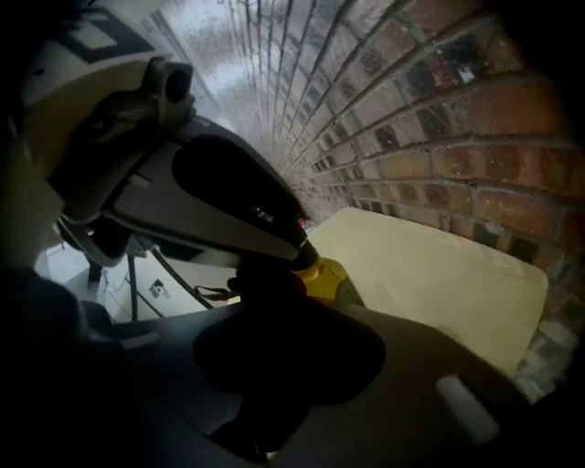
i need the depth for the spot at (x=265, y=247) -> The spot at (x=265, y=247) lies at roughly 6.7cm from the camera.
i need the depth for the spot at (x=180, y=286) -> The spot at (x=180, y=286) lies at roughly 113.1cm from the camera.
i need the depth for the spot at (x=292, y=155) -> The spot at (x=292, y=155) lies at roughly 78.3cm from the camera.
